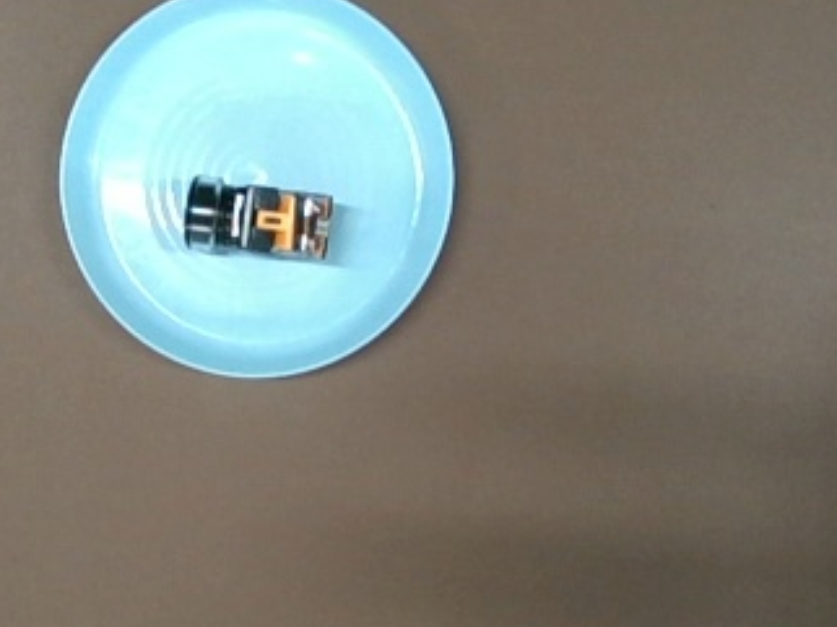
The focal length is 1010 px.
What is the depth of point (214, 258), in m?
0.491
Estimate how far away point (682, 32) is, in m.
0.476
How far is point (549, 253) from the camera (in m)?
0.487
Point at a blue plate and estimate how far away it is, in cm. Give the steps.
Pixel: (253, 81)
Opposite edges: (61, 178), (453, 178)
Apparent size = 453 - 61 = 392 px
Physical size ≈ 18.6 cm
Depth = focal length * physical size / apparent size = 1010 * 18.6 / 392 = 47.9 cm
